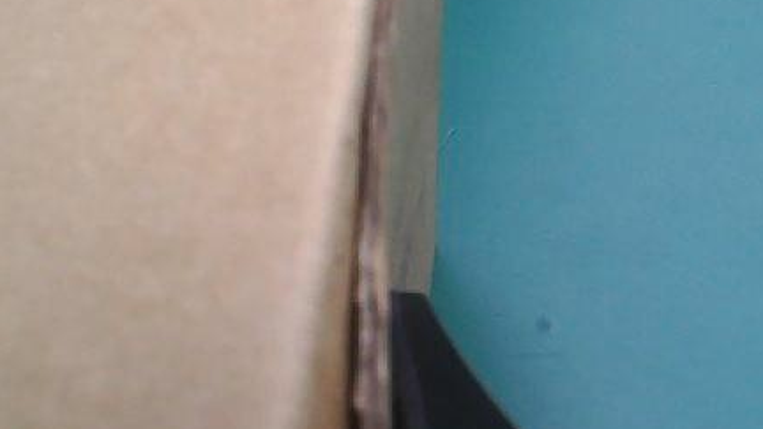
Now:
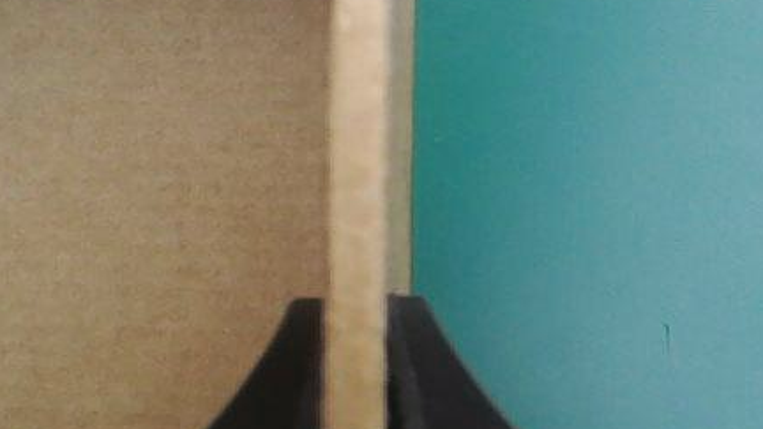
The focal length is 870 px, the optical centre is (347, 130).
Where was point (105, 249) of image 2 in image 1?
out of view
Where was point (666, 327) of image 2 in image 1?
out of view
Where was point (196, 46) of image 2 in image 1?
out of view
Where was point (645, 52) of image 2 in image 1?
out of view
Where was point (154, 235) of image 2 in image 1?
out of view
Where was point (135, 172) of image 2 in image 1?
out of view
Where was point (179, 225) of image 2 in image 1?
out of view
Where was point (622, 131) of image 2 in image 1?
out of view
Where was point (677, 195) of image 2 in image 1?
out of view
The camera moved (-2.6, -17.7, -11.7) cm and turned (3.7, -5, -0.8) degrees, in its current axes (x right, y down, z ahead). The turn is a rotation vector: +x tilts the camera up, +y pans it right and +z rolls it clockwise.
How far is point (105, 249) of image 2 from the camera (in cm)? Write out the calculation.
In image 1: out of view, so can't triangulate
Estimated depth ≈ 18.1 cm
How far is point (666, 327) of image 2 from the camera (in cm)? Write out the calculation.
In image 1: out of view, so can't triangulate
Estimated depth ≈ 42.2 cm
